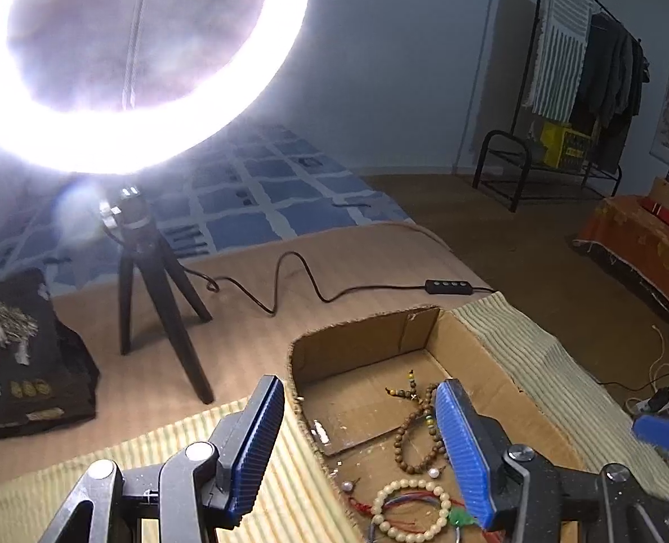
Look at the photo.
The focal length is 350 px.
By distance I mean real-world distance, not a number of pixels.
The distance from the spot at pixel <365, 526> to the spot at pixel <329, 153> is 1670 millimetres.
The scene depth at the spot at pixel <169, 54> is 187 millimetres.
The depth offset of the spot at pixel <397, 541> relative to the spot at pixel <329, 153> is -1487 millimetres.
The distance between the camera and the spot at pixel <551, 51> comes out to 1277 millimetres.
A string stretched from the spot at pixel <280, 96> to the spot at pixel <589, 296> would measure 1541 millimetres.
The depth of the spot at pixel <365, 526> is 206 millimetres.
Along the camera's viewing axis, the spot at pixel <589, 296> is 1070 millimetres out.
